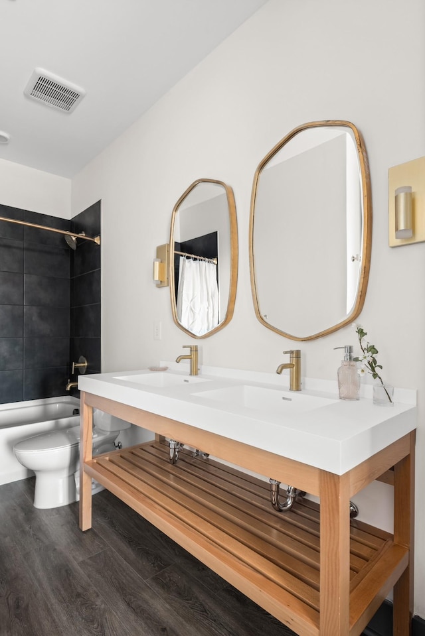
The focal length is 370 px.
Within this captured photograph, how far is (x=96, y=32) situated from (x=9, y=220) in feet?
4.79

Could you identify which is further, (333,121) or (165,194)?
(165,194)

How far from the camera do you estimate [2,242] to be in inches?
118

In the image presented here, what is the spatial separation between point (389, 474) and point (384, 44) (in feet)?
4.58

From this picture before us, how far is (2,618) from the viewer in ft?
4.31

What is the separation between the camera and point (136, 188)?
2465 mm

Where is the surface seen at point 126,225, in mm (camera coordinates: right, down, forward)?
(-605, -649, 2570)

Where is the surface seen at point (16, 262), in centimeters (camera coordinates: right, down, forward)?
(-164, -47, 306)

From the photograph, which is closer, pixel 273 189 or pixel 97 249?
pixel 273 189

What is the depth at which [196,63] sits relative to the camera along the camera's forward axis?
1980 millimetres

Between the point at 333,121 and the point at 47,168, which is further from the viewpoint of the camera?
the point at 47,168

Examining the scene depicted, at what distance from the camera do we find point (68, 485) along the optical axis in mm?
2182

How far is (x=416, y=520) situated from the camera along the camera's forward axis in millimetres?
1104

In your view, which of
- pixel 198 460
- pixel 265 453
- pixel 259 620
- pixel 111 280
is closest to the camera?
pixel 265 453

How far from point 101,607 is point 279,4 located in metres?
2.50

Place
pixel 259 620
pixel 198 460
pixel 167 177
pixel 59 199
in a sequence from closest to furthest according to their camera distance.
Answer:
pixel 259 620 → pixel 198 460 → pixel 167 177 → pixel 59 199

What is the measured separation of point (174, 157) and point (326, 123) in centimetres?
103

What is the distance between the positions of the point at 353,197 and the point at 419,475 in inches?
36.2

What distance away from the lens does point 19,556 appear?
5.48 ft

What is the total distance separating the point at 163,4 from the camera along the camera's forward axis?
1611mm

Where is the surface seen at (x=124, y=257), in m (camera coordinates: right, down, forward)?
(-0.62, -0.43, 2.59)

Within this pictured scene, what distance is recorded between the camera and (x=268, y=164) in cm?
156

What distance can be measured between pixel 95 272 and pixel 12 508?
1706mm
